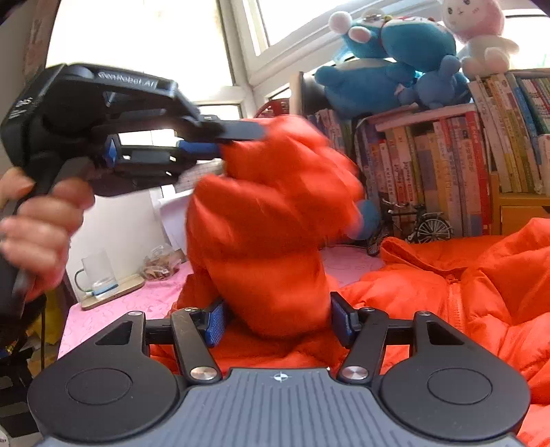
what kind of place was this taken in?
It's an indoor room with a window, a table and shelves of books.
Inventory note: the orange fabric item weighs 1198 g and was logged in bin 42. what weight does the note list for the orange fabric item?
The note lists it at 1198 g.
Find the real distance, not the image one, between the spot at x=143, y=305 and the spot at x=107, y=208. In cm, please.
34.9 centimetres.
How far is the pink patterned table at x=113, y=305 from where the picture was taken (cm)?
42.4 centimetres.
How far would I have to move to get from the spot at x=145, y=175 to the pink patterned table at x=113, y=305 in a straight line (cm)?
38.8 centimetres.
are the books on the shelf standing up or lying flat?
Most of them are standing upright in a row.
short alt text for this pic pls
Bright fabric held up by a black gripper indoors
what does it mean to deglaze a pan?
Adding liquid to loosen the browned bits
